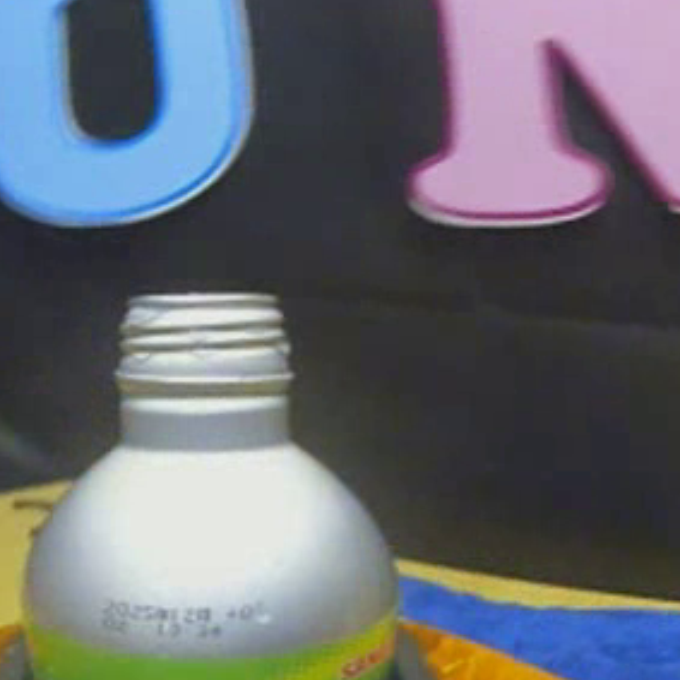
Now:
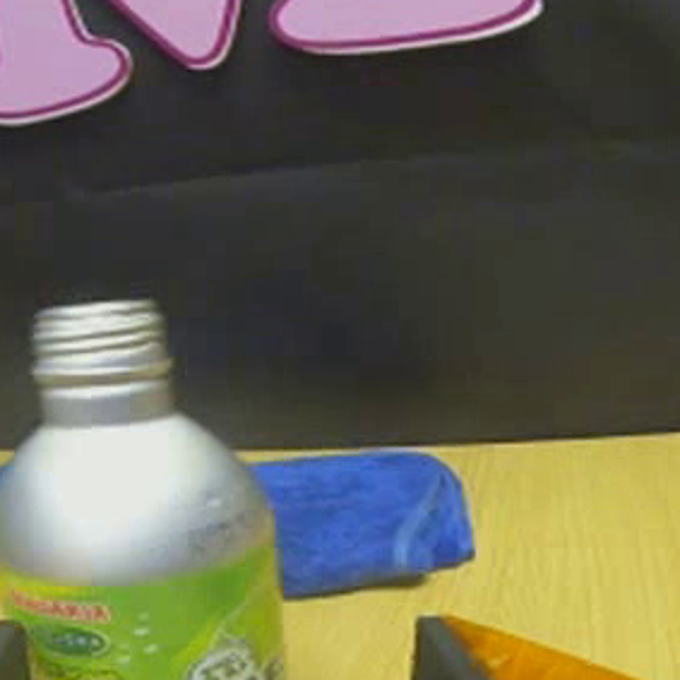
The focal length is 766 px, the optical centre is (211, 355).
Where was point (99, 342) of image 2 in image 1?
moved
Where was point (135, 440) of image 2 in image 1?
moved
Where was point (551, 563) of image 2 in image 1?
out of view
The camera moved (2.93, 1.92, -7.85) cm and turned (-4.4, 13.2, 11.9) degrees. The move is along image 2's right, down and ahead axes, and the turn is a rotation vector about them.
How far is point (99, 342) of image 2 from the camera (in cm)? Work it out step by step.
In image 1: it moved, so can't triangulate
Depth ≈ 15.9 cm
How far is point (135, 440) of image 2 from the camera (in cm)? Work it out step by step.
In image 1: it moved, so can't triangulate
Depth ≈ 15.9 cm
